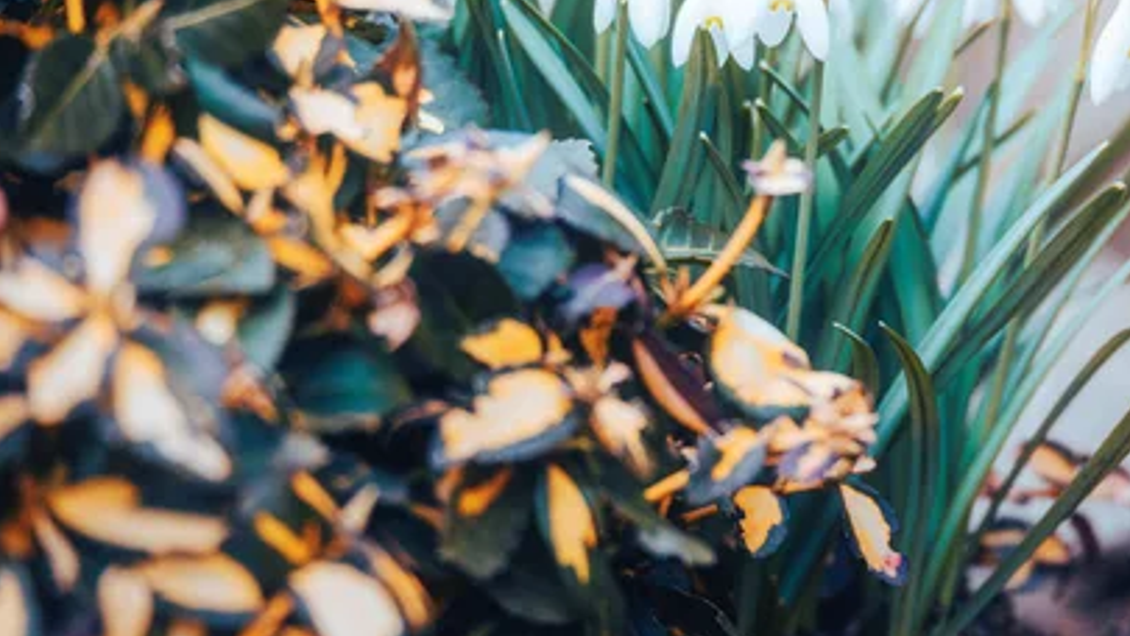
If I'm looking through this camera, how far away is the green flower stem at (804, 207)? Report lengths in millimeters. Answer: 357 millimetres
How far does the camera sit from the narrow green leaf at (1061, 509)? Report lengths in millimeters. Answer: 372 millimetres
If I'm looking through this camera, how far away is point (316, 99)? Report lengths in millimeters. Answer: 317 millimetres
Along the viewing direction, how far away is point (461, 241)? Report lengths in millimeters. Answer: 315 millimetres
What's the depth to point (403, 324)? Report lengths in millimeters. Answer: 310 millimetres
